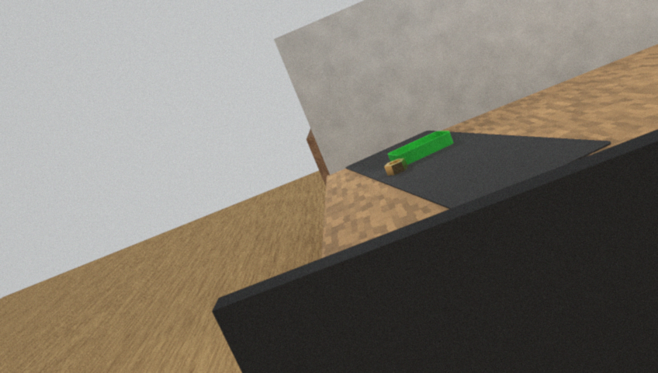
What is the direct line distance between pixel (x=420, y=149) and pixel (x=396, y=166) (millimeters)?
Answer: roughly 82 millimeters
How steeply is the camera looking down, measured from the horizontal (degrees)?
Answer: roughly 11°
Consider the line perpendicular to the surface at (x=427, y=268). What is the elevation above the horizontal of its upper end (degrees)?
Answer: roughly 0°
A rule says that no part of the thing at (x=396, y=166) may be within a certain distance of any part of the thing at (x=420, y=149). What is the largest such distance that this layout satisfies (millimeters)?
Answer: roughly 7 millimeters
